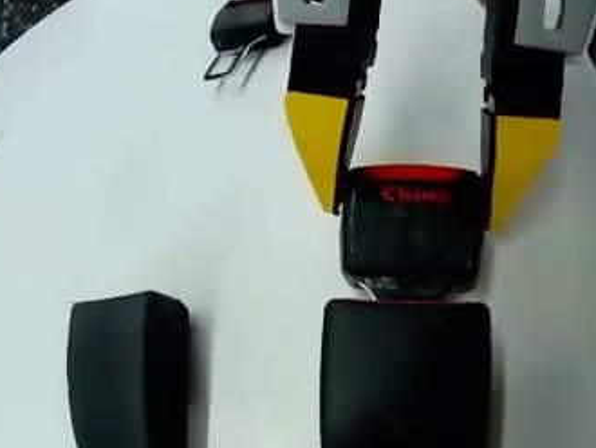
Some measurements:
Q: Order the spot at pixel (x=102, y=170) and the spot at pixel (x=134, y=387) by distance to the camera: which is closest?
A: the spot at pixel (x=134, y=387)
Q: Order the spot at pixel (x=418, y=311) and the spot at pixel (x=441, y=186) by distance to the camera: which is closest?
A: the spot at pixel (x=418, y=311)
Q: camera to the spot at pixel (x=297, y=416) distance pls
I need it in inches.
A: 4.9 inches
